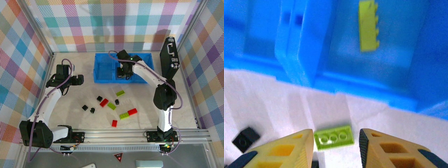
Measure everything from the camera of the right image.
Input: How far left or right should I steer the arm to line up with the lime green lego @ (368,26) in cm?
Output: 4.2 cm right
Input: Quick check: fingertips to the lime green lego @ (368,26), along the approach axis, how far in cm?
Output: About 12.6 cm
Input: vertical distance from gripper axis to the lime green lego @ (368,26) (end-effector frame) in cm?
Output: 6.2 cm up
